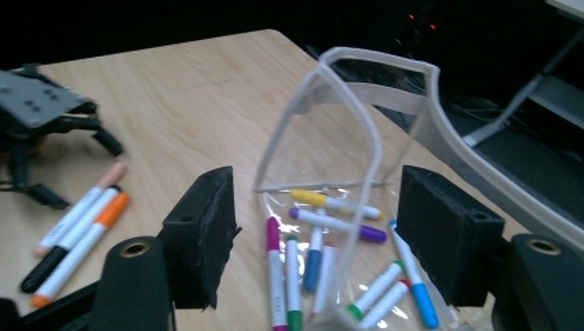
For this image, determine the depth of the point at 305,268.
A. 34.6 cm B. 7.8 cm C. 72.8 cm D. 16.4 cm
A.
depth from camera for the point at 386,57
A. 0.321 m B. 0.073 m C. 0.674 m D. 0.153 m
A.
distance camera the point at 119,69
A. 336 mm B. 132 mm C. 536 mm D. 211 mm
C.
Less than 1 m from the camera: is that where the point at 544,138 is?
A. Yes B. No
B.
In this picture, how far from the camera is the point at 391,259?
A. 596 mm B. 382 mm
B.
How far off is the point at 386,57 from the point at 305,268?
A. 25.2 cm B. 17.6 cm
A.
